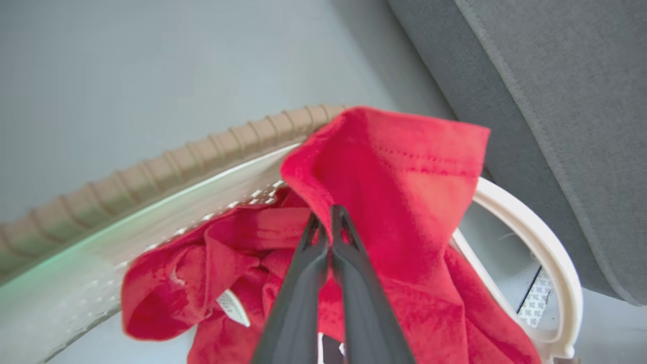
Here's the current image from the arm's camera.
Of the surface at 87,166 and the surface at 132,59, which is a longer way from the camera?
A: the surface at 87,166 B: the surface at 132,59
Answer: B
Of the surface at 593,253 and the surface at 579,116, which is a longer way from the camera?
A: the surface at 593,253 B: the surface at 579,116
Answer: A
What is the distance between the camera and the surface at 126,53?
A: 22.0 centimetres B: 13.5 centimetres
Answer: A
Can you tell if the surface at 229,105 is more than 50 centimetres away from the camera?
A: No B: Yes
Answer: A
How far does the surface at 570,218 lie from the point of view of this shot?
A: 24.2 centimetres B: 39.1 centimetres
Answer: A
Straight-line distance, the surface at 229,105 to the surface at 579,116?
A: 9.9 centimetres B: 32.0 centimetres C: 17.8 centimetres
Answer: B
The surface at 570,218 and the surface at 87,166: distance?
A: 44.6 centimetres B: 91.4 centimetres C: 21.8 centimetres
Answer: A
